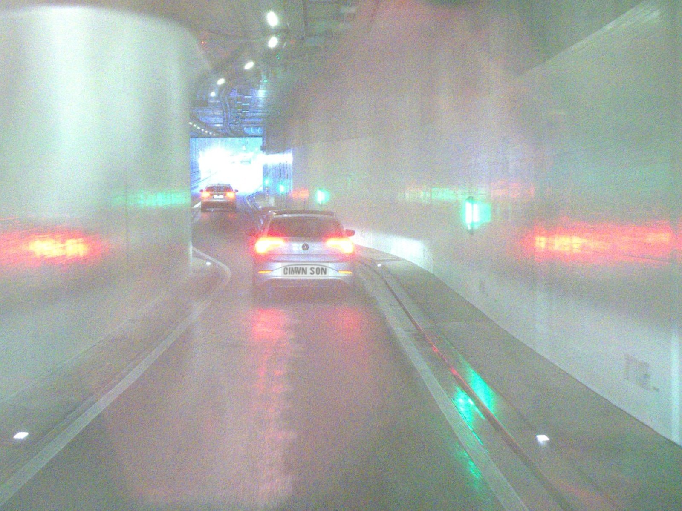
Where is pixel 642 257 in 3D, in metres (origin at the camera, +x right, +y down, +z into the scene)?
(2.27, 0.02, 11.01)

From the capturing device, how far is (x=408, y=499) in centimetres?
818

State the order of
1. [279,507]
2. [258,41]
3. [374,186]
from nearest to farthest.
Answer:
[279,507], [258,41], [374,186]

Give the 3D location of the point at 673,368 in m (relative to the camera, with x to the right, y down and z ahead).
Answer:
(2.25, 0.76, 9.90)

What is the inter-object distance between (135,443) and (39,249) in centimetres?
294

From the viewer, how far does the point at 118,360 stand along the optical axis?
49.5 ft

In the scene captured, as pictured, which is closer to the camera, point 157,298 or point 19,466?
point 19,466

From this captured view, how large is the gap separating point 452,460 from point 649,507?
1.87 metres

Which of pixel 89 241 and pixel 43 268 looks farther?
pixel 89 241

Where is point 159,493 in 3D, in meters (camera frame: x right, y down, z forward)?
(-1.05, 1.36, 8.41)

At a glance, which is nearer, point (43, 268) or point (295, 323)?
point (43, 268)

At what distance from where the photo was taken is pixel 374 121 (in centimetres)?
4071

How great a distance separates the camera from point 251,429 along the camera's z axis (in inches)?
422

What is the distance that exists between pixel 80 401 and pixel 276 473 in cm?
356

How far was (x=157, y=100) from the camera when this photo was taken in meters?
21.8

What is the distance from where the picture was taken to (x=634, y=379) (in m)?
11.3

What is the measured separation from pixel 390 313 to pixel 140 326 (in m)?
5.15

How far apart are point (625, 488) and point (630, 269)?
3347mm

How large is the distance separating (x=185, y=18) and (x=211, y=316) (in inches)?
281

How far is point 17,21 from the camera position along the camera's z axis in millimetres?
11981

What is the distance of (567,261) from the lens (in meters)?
14.3

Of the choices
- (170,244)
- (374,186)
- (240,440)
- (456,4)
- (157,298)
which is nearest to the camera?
(240,440)

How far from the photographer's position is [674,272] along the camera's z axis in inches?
387
